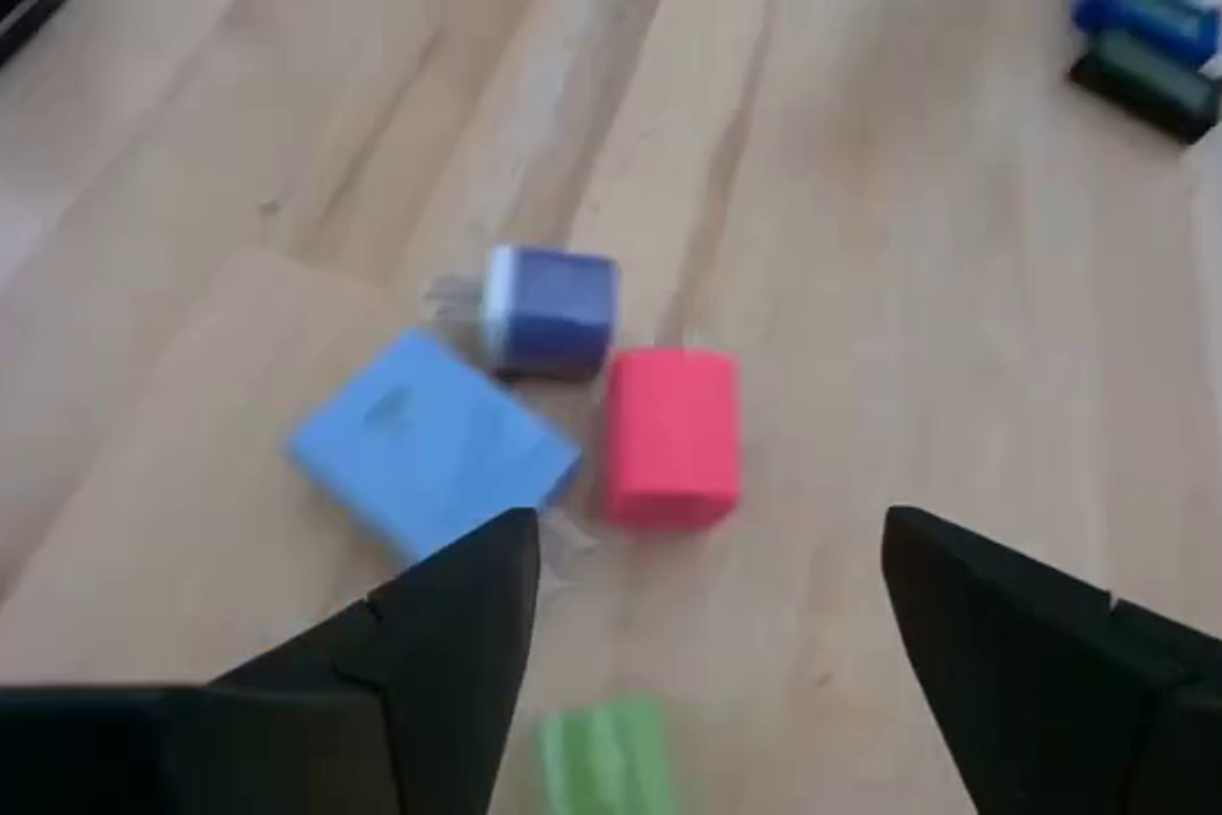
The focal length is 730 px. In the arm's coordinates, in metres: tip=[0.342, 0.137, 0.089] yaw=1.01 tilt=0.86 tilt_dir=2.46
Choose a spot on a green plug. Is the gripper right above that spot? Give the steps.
Green plug: pixel (603, 743)
Where the gripper would land: (634, 645)
Gap right in the image ≈ -0.009 m
Gap up in the image ≈ -0.025 m
Image right, in the arm's axes = (cos(yaw), sin(yaw)) = (cos(1.01), sin(1.01)) = (0.532, 0.847)
Image up, in the arm's axes = (-sin(yaw), cos(yaw)) = (-0.847, 0.532)
Move = gap right * image right + gap up * image up = -0.009 * (0.532, 0.847) + (-0.025) * (-0.847, 0.532) = (0.016, -0.021) m
New position = tip + move = (0.342, 0.137) + (0.016, -0.021) = (0.358, 0.116) m
Length of the move = sqrt(0.016^2 + (-0.021)^2) = 0.026 m
Lined up (within 0.02 m)? 0.026 >= 0.02, so no
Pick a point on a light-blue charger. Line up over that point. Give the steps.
Light-blue charger: pixel (433, 453)
Where the gripper would land: (634, 645)
Gap right in the image ≈ -0.051 m
Gap up in the image ≈ 0.036 m
Image right, in the arm's axes = (cos(yaw), sin(yaw)) = (cos(1.01), sin(1.01)) = (0.532, 0.847)
Image up, in the arm's axes = (-sin(yaw), cos(yaw)) = (-0.847, 0.532)
Move = gap right * image right + gap up * image up = -0.051 * (0.532, 0.847) + 0.036 * (-0.847, 0.532) = (-0.058, -0.024) m
New position = tip + move = (0.342, 0.137) + (-0.058, -0.024) = (0.284, 0.113) m
Length of the move = sqrt((-0.058)^2 + (-0.024)^2) = 0.063 m
Lined up already (within 0.02 m)? 0.063 >= 0.02, so no
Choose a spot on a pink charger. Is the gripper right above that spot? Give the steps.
Pink charger: pixel (673, 449)
Where the gripper would land: (634, 645)
Gap right in the image ≈ 0.006 m
Gap up in the image ≈ 0.040 m
Image right, in the arm's axes = (cos(yaw), sin(yaw)) = (cos(1.01), sin(1.01)) = (0.532, 0.847)
Image up, in the arm's axes = (-sin(yaw), cos(yaw)) = (-0.847, 0.532)
Move = gap right * image right + gap up * image up = 0.006 * (0.532, 0.847) + 0.040 * (-0.847, 0.532) = (-0.031, 0.026) m
New position = tip + move = (0.342, 0.137) + (-0.031, 0.026) = (0.311, 0.163) m
Length of the move = sqrt((-0.031)^2 + 0.026^2) = 0.040 m
Lined up (within 0.02 m)? 0.040 >= 0.02, so no
